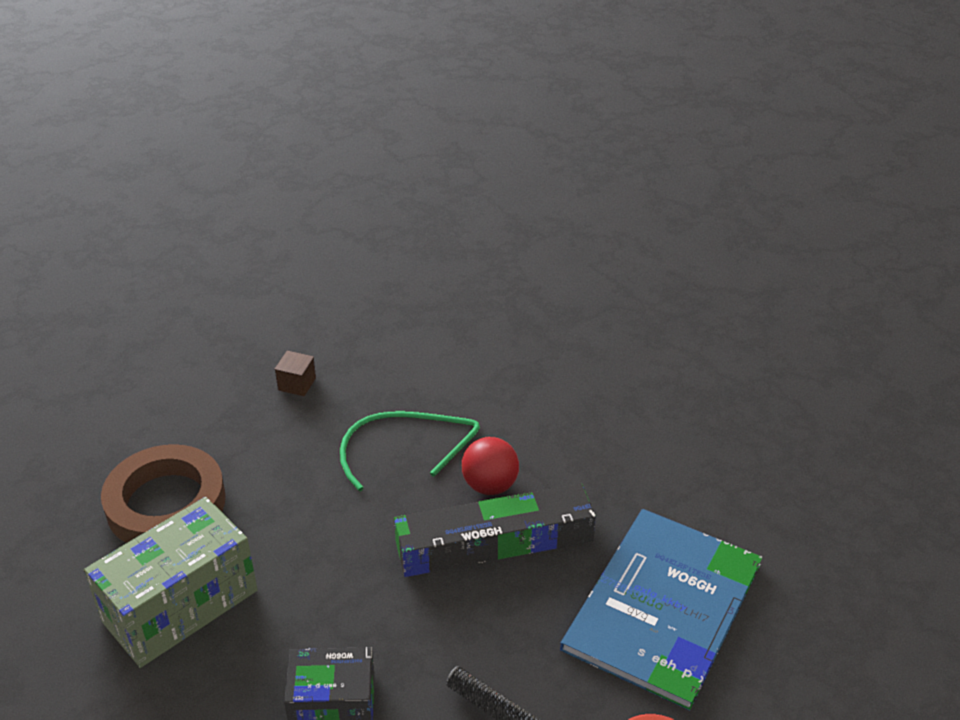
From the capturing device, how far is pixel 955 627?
1.04m

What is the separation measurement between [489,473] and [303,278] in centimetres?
43.2

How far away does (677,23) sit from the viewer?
1964 millimetres

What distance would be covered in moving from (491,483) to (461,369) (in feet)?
0.68

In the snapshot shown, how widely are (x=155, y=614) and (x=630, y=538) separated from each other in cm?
43.5

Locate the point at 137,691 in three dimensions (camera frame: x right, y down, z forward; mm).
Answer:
(-291, 281, 993)

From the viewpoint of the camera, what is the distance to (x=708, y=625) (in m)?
1.03

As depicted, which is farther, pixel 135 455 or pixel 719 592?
pixel 135 455

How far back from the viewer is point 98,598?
1.01m

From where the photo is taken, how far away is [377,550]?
3.639 feet

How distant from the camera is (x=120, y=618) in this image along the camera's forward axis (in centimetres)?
97.5

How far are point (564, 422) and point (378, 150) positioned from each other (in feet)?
1.96

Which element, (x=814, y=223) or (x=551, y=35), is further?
(x=551, y=35)

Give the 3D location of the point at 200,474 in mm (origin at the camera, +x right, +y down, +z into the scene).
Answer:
(-275, 112, 1150)

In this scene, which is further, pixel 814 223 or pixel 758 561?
pixel 814 223

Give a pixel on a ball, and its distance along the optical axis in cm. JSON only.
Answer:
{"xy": [490, 466], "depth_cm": 112.5}

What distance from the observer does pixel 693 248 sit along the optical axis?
4.851ft

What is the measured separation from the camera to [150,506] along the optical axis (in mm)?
1150
